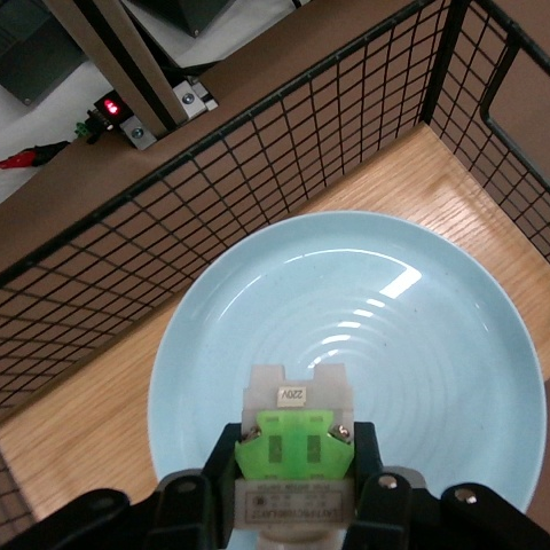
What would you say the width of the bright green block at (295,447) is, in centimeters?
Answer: 2.0 cm
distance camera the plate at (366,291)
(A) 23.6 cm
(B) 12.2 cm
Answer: A
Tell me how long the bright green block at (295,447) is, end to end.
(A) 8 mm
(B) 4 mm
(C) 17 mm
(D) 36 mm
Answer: D
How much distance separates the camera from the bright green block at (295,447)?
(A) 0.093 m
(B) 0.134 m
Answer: B
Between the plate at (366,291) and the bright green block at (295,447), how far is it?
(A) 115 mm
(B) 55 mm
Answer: A
